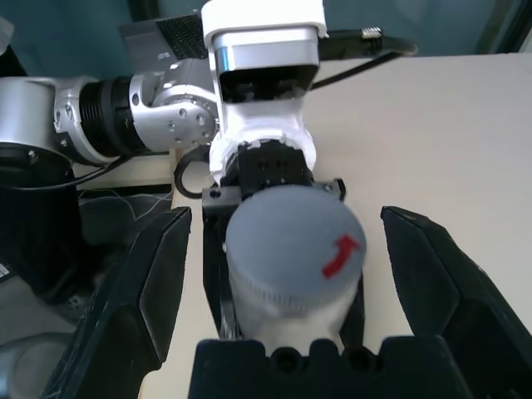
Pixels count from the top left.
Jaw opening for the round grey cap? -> roughly 47 millimeters
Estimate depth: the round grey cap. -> roughly 111 millimeters
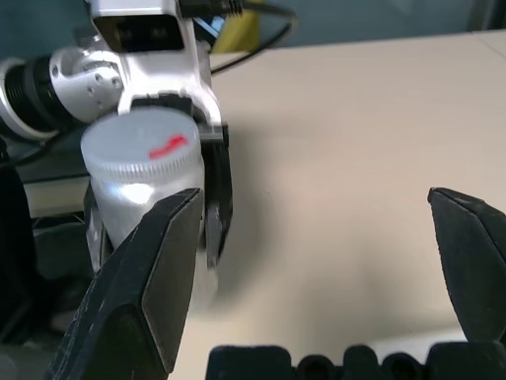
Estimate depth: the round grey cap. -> roughly 183 millimeters
